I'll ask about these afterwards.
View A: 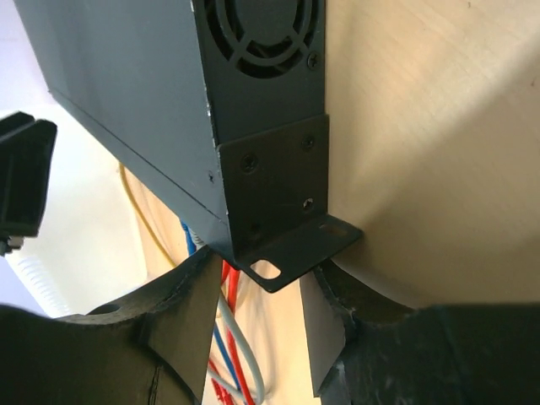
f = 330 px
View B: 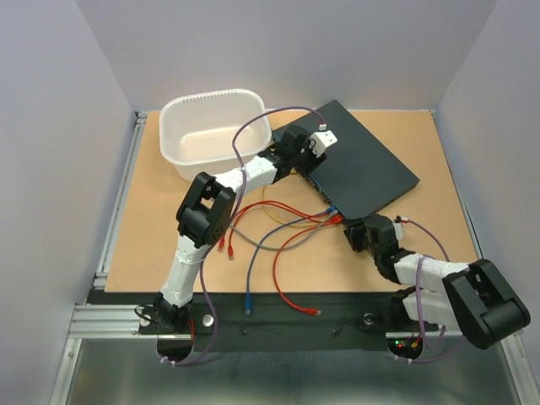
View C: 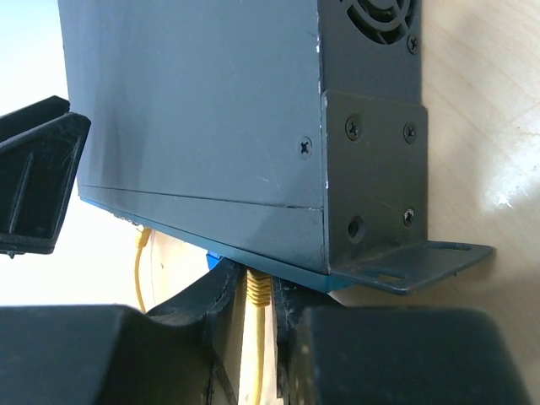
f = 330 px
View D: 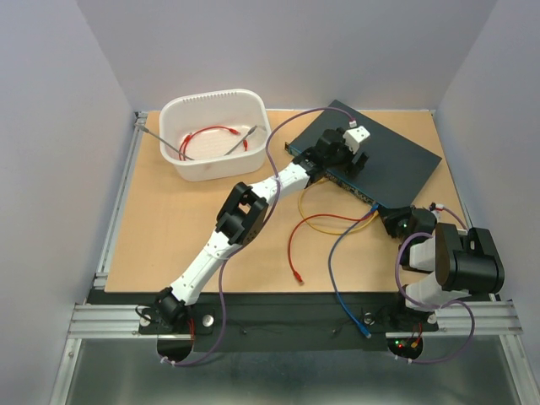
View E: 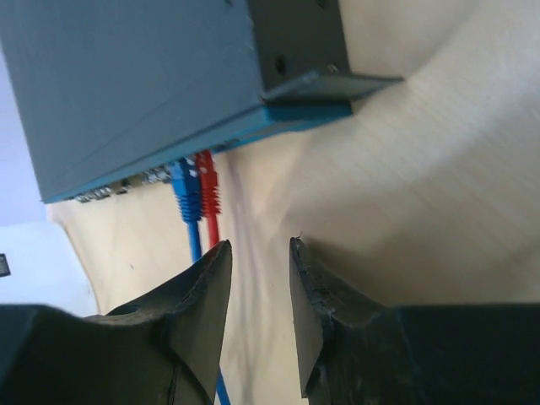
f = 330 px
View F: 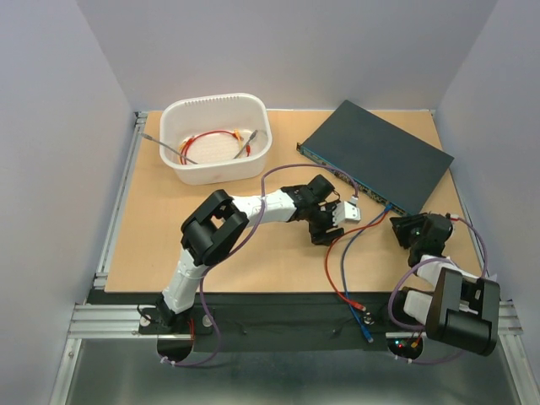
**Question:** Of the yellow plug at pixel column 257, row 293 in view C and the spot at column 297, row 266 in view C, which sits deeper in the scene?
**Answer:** the yellow plug at pixel column 257, row 293 in view C

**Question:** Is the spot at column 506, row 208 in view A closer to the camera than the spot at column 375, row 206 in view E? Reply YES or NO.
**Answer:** YES

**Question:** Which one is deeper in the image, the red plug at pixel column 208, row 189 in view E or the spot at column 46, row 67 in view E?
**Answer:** the spot at column 46, row 67 in view E

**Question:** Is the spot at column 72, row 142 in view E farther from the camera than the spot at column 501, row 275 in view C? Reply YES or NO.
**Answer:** YES

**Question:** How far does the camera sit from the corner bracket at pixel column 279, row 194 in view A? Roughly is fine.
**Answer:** about 11 cm

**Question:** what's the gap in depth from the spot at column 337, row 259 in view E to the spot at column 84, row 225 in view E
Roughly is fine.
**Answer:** about 33 cm

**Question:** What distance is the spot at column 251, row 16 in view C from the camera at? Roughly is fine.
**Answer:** about 9 cm

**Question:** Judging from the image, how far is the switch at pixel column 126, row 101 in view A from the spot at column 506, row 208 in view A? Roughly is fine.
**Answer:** about 14 cm

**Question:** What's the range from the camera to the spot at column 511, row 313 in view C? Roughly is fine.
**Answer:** about 8 cm

